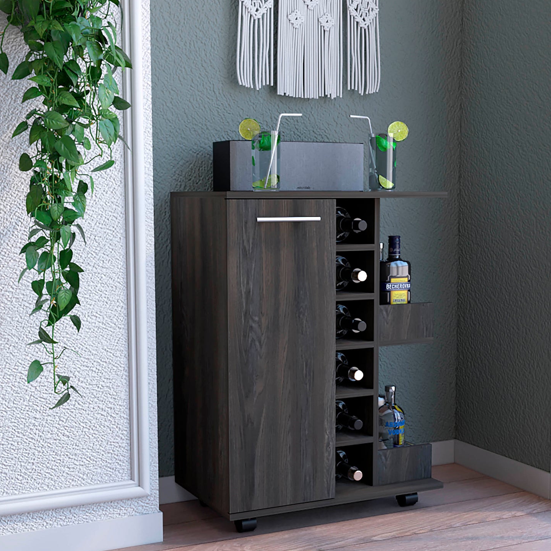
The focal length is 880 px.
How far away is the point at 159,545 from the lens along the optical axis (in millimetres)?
2507

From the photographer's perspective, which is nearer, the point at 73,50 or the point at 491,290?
the point at 73,50

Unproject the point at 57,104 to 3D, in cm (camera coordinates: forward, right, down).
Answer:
(218, -53, -41)

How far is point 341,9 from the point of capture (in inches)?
119

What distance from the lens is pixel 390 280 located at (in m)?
2.78

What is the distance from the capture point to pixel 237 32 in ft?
9.45

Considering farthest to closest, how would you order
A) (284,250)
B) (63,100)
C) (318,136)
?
(318,136) → (284,250) → (63,100)

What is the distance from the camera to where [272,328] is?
2.53m

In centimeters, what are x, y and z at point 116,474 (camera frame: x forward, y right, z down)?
(249, -45, 57)

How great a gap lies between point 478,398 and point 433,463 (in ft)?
1.01

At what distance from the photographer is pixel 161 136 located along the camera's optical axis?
9.25 ft

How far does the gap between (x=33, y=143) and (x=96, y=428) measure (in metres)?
0.79

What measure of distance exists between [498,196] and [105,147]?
1.43m

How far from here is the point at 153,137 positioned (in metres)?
2.81

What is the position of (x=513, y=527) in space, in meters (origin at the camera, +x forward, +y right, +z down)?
(2.61, 0.72, 0.77)

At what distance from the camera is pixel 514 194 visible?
3.03 m

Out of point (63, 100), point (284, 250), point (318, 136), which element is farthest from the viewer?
point (318, 136)

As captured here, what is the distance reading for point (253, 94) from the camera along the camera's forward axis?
9.65 feet

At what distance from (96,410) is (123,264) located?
0.41 m

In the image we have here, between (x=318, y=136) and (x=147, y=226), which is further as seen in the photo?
(x=318, y=136)

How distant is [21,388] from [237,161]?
903mm

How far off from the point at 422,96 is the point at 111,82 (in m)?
1.39
